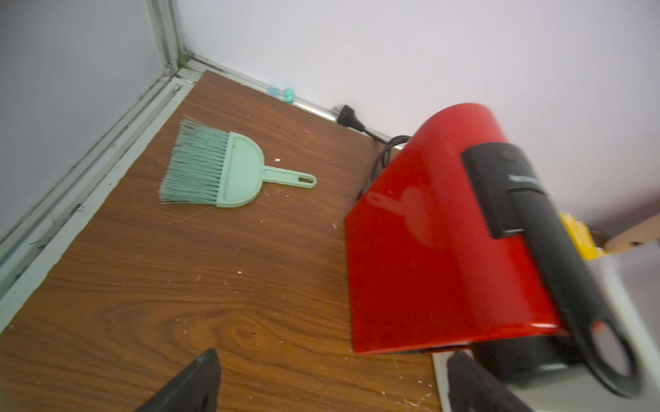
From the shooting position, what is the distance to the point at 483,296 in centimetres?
13.9

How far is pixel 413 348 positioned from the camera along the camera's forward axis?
0.188 metres

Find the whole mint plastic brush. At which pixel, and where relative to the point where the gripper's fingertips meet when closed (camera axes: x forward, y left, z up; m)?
(222, 171), offset (0.221, 0.148, 0.111)

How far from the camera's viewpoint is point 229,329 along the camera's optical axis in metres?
0.240

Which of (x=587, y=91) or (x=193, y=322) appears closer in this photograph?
(x=193, y=322)

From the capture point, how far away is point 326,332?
10.63 inches

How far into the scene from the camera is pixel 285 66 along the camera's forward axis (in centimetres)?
42.6

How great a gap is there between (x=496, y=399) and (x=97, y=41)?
475 mm

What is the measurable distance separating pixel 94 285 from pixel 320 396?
24.5cm

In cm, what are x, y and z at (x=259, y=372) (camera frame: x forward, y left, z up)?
(23.1, 7.0, -14.4)

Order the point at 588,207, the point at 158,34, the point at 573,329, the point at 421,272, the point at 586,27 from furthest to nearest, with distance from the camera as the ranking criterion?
the point at 588,207, the point at 158,34, the point at 586,27, the point at 421,272, the point at 573,329

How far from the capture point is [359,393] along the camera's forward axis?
0.251m

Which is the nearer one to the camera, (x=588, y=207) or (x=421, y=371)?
(x=421, y=371)

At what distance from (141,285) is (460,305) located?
0.288 m

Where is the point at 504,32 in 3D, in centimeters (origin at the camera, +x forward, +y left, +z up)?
(33.8, -25.5, 25.6)

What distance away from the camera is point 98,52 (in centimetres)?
29.2

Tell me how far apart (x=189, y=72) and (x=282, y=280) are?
15.72 inches

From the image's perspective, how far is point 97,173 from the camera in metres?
0.286
